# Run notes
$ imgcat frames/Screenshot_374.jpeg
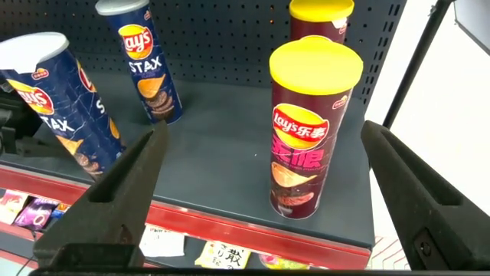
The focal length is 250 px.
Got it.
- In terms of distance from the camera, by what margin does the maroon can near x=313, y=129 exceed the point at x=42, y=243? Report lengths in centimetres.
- 13.0 centimeters.
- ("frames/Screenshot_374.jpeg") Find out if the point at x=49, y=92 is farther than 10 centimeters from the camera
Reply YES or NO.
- YES.
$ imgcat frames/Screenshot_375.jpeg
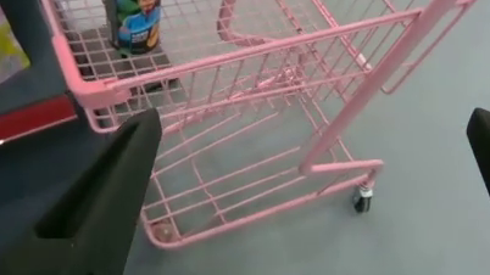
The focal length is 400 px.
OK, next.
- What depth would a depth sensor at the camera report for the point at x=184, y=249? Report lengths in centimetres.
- 103.7 centimeters.
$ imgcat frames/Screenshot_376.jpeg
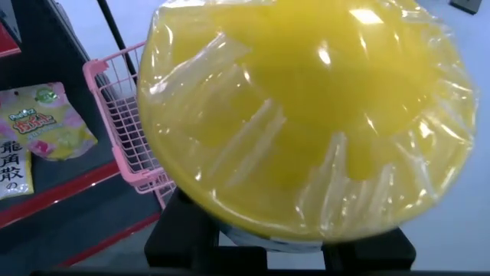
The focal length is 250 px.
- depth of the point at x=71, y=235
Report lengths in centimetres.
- 92.6 centimeters.
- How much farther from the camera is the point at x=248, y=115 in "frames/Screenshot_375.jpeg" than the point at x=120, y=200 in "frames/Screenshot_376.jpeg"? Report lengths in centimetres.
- 21.3 centimeters.
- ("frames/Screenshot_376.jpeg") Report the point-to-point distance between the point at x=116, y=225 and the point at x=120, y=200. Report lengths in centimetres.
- 9.4 centimeters.
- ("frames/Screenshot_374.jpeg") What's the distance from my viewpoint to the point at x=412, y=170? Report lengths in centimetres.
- 9.2 centimeters.
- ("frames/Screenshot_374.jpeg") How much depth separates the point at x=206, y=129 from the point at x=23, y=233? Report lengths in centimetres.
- 37.1 centimeters.
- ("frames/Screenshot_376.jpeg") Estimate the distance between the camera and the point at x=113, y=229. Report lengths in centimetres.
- 95.2 centimeters.
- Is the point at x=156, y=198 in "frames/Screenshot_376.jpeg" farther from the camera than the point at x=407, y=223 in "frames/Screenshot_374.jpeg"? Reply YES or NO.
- YES.
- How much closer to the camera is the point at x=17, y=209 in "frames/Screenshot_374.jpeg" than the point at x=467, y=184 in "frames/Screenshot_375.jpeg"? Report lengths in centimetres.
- 35.7 centimeters.
